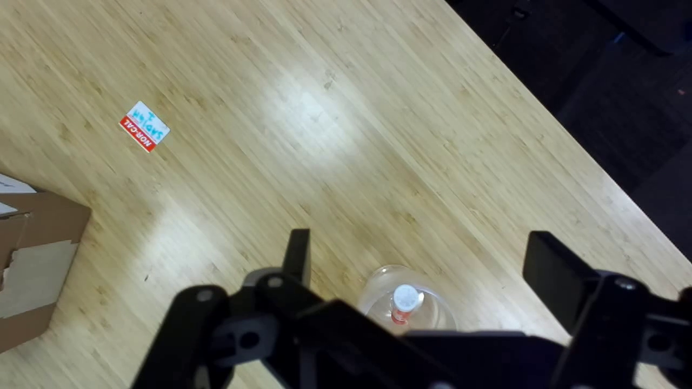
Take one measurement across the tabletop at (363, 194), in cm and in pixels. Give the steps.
True span ≈ 64.0 cm
Endpoints: (64, 194), (626, 194)
Span in the image = 626 - 64 = 562 px
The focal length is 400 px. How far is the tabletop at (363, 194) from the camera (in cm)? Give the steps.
Depth = focal length * true span / span in the image = 400 * 64.0 / 562 = 45.6 cm
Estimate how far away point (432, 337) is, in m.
0.10
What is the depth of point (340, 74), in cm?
44.8
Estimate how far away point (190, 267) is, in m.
0.46
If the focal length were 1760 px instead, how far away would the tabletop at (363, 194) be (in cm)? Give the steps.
Depth = focal length * true span / span in the image = 1760 * 64.0 / 562 = 200.4 cm
